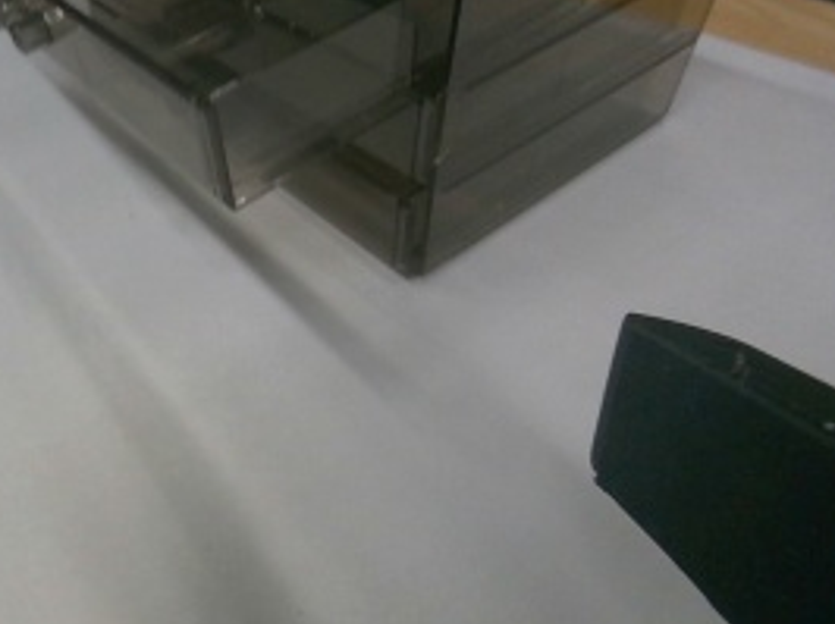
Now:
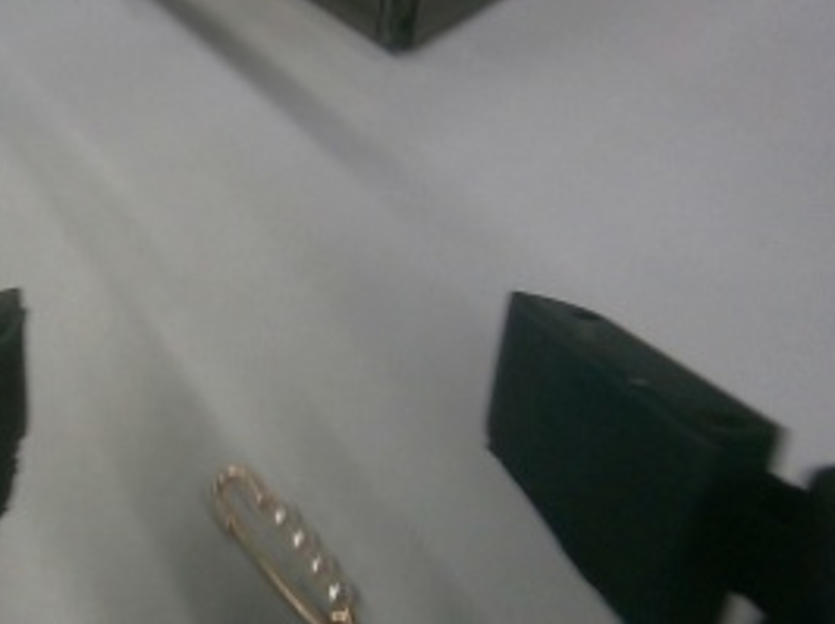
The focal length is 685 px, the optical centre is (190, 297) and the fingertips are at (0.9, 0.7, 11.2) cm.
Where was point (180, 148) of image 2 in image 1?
[223, 359]
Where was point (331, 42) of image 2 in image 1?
[353, 264]
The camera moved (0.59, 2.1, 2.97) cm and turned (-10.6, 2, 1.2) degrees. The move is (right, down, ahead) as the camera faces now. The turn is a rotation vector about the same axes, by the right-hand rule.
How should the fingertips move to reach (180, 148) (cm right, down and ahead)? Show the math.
Same point in image 1: (223, 359)
Lens distortion: small
Without the rotation = (223, 359) rotated by (10.6, -2, -1.2) degrees = (199, 231)
Disparity in y = 231 - 148 = 83 px
Pixels from centre = 231 - 297 = -66 px
Depth = (focal length × move down - pixels from centre × move ahead) / disparity = (685 × 2.1 - (-66) × 2.97) / 83 = (1438.5 - (-196.02)) / 83 = 1634.52 / 83 = 19.7 cm
Right of the camera = (x - centre x) × depth / focal length = (180 - 190) × 19.7 / 685 = -0.3 cm
Down from the camera = (y - centre y) × depth / focal length = (148 - 297) × 19.7 / 685 = -4.3 cm
From the fingertips = (right, down, depth) - fingertips = (-0.3, -4.3, 19.7) - (0.9, 0.7, 11.2) = (-1.2, -5.0, 8.5) cm
Would closing now pinch that exact spot? no
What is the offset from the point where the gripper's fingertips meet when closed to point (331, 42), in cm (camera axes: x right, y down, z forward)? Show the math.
Same point in image 1: (353, 264)
Lens distortion: small
Without the rotation = (353, 264) rotated by (10.6, -2, -1.2) degrees = (330, 132)
Disparity in y = 132 - 42 = 90 px
Pixels from centre = 132 - 297 = -165 px
Depth = (focal length × move down - pixels from centre × move ahead) / disparity = (685 × 2.1 - (-165) × 2.97) / 90 = (1438.5 - (-490.05)) / 90 = 1928.55 / 90 = 21.4 cm
Right of the camera = (x - centre x) × depth / focal length = (331 - 190) × 21.4 / 685 = 4.4 cm
Down from the camera = (y - centre y) × depth / focal length = (42 - 297) × 21.4 / 685 = -8.0 cm
From the fingertips = (right, down, depth) - fingertips = (4.4, -8.0, 21.4) - (0.9, 0.7, 11.2) = (3.5, -8.7, 10.2) cm
Would closing now pinch that exact spot? no
